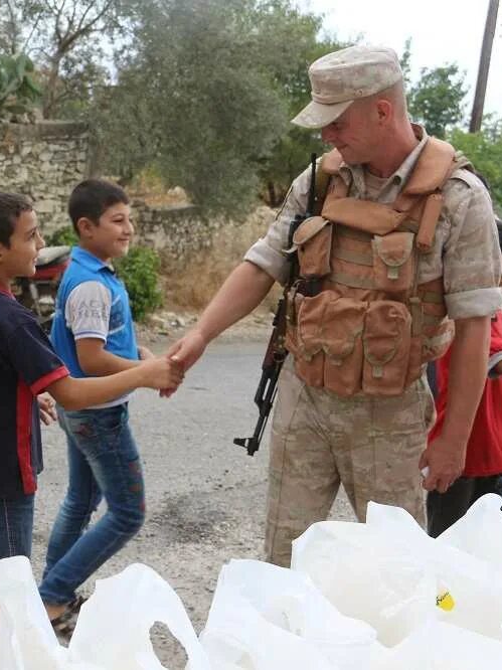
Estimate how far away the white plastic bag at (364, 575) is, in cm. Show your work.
Edges: (319, 522), (428, 621)
Actual size ≈ 26.7 cm
Size in pixels = √((428 − 319)² + (621 − 522)²) = 147 px
Focal length ≈ 1090 px
Distance from the camera = focal length × actual size ÷ size in pixels = 1090 × 26.7 ÷ 147 = 198.0 cm
